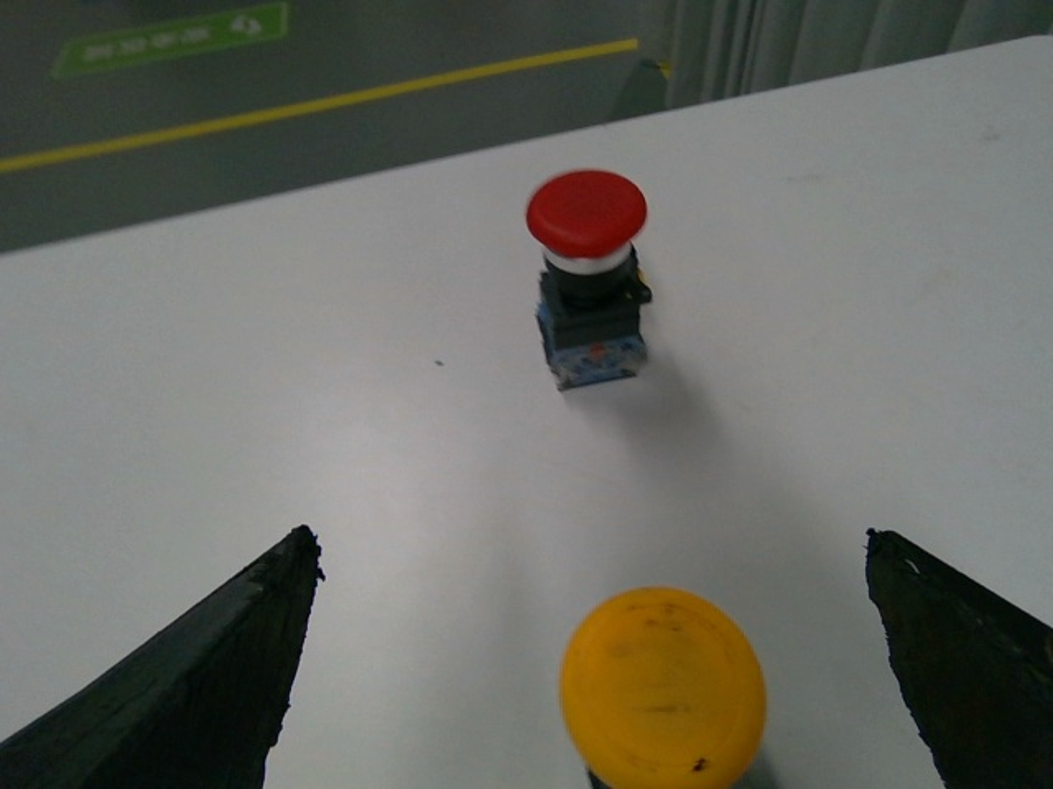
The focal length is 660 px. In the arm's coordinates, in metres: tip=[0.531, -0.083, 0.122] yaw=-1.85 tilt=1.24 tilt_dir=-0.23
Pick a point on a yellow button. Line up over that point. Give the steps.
Yellow button: pixel (663, 681)
Going straight down, the gripper lands at: (591, 628)
Offset right in the picture ≈ 0.012 m
Offset up in the picture ≈ -0.010 m
Picture right, in the arm's axes = (cos(yaw), sin(yaw)) = (cos(-1.85), sin(-1.85)) = (-0.276, -0.961)
Picture up, in the arm's axes = (-sin(yaw), cos(yaw)) = (0.961, -0.276)
Move = offset right * picture right + offset up * picture up = 0.012 * (-0.276, -0.961) + (-0.010) * (0.961, -0.276) = (-0.013, -0.009) m
New position = tip + move = (0.531, -0.083) + (-0.013, -0.009) = (0.518, -0.092) m
Distance to move = sqrt((-0.013)^2 + (-0.009)^2) = 0.016 m
Lined up before the move (within 0.02 m)? 0.016 < 0.02, so yes
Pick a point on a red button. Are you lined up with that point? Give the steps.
Red button: pixel (586, 212)
Going straight down, the gripper lands at: (591, 628)
Offset right in the picture ≈ 0.006 m
Offset up in the picture ≈ 0.124 m
Picture right, in the arm's axes = (cos(yaw), sin(yaw)) = (cos(-1.85), sin(-1.85)) = (-0.276, -0.961)
Picture up, in the arm's axes = (-sin(yaw), cos(yaw)) = (0.961, -0.276)
Move = offset right * picture right + offset up * picture up = 0.006 * (-0.276, -0.961) + 0.124 * (0.961, -0.276) = (0.118, -0.040) m
New position = tip + move = (0.531, -0.083) + (0.118, -0.040) = (0.649, -0.123) m
Distance to move = sqrt(0.118^2 + (-0.040)^2) = 0.125 m
Lined up (within 0.02 m)? 0.125 >= 0.02, so no
